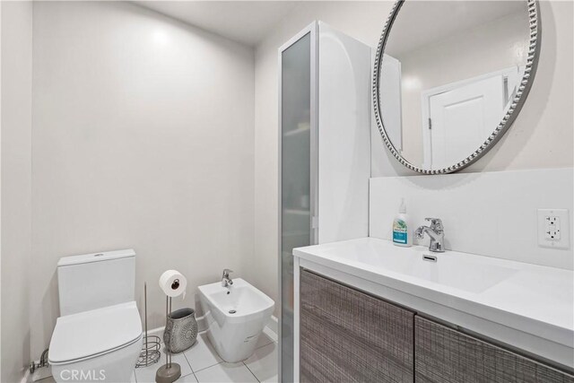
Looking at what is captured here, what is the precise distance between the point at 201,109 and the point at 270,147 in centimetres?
66

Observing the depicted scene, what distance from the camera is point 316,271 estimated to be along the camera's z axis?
1.00 m

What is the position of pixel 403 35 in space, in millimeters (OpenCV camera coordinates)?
(560, -752, 1272)

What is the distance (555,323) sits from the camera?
48 centimetres

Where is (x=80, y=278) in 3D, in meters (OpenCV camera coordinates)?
(-1.26, 0.53, 1.61)

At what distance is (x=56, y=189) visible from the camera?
1677 millimetres

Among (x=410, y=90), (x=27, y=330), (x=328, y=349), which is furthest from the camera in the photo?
(x=27, y=330)

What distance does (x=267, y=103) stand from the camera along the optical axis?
2.31 m

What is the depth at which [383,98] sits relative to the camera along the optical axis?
135 centimetres

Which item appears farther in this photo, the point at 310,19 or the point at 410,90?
the point at 310,19

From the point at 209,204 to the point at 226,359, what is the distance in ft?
3.76

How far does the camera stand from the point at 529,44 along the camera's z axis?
899 mm

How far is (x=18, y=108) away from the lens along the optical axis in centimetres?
138

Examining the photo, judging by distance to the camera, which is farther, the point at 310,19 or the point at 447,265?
the point at 310,19

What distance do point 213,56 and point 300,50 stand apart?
4.23 ft

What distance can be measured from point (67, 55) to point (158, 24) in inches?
26.2

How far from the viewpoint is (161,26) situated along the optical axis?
6.70 ft

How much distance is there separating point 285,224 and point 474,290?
0.85 m

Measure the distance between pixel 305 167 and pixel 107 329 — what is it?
1.34 metres

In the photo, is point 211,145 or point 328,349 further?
point 211,145

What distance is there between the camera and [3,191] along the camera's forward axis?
120 cm

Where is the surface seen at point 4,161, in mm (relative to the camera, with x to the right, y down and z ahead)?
(-1306, -141, 1222)

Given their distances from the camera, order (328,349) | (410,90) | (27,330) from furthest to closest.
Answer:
(27,330) > (410,90) > (328,349)
